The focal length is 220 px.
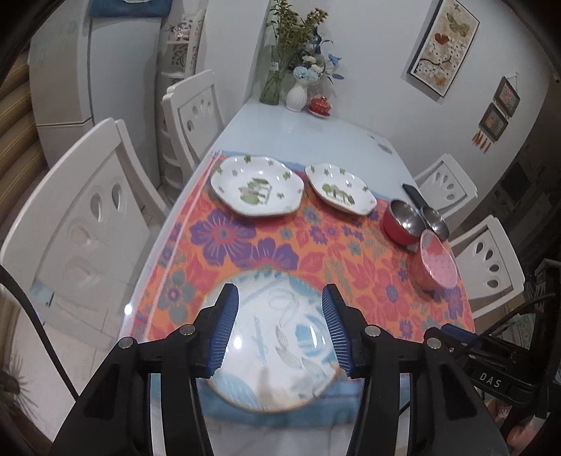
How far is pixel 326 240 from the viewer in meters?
0.414

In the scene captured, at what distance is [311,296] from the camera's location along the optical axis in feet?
1.010

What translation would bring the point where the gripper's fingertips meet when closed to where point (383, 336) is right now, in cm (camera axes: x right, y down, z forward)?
(4.2, 0.6, -5.9)

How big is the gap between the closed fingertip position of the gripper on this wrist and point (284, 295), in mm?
189

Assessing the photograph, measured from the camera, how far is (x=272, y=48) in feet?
2.201

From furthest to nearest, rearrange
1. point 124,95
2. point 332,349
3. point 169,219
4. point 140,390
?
point 124,95 > point 169,219 > point 332,349 > point 140,390

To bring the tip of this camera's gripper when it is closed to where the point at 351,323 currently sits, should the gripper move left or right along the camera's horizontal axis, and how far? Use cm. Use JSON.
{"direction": "right", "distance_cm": 3.2}

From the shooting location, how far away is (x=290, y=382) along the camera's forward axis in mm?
227

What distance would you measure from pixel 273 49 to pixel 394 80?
60.3cm

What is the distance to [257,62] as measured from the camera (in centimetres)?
74.3

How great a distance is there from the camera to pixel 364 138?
2.971ft

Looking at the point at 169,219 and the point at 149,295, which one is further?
the point at 169,219

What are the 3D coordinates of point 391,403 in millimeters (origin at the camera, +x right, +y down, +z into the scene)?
(33, 50, 42)

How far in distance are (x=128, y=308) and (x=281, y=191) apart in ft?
1.212

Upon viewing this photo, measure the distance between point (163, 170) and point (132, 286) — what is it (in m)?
1.166

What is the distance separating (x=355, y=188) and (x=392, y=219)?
15.2 centimetres

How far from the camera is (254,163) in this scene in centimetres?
47.3

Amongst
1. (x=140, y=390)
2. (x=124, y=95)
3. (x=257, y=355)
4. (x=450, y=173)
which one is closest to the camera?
(x=140, y=390)

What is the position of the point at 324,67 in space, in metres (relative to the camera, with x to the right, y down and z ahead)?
(0.200, -0.726, 0.720)

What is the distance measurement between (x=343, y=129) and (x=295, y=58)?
40.5cm

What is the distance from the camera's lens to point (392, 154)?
885 mm

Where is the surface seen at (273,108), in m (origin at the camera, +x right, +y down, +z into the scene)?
(-0.020, -0.551, 0.833)

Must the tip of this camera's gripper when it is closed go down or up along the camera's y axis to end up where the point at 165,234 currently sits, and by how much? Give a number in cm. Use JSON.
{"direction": "up", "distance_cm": 3.4}

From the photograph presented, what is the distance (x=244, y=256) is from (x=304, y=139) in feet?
1.693

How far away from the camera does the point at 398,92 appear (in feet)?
2.609

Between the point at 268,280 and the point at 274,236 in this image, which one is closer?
the point at 268,280

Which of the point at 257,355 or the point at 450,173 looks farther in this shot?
the point at 450,173
